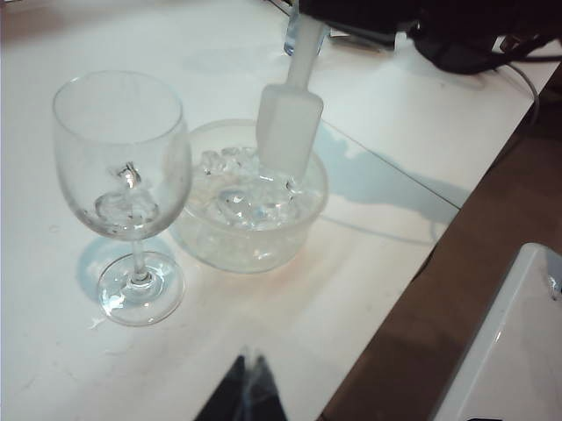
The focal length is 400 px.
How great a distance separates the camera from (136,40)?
609mm

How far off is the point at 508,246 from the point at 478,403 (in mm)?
1325

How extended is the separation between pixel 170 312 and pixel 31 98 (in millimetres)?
333

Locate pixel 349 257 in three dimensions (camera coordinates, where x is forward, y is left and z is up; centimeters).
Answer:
(43.4, -6.6, -5.0)

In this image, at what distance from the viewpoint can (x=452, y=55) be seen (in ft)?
2.508

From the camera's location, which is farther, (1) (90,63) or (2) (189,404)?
(1) (90,63)

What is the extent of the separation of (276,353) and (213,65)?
45.1cm

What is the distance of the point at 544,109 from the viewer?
2106mm

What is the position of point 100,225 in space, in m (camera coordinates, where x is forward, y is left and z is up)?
(0.238, 0.112, -0.008)

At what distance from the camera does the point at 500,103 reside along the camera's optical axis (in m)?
0.737

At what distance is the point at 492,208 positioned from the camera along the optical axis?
5.340ft

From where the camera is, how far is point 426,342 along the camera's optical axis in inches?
46.30

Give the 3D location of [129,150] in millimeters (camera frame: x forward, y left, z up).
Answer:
(202, 80, 31)

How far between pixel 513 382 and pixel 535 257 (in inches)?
6.93

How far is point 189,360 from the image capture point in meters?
0.330

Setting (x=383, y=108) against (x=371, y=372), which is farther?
(x=371, y=372)

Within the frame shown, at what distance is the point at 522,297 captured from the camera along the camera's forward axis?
0.447 m

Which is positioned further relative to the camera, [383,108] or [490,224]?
[490,224]

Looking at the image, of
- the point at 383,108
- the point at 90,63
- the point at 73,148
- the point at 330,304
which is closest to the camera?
the point at 73,148

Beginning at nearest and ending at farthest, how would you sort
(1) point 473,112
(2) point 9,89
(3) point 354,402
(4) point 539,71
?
(2) point 9,89 → (1) point 473,112 → (4) point 539,71 → (3) point 354,402

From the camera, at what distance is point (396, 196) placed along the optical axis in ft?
1.683

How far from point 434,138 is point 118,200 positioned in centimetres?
51.8

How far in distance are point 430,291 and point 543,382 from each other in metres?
0.940
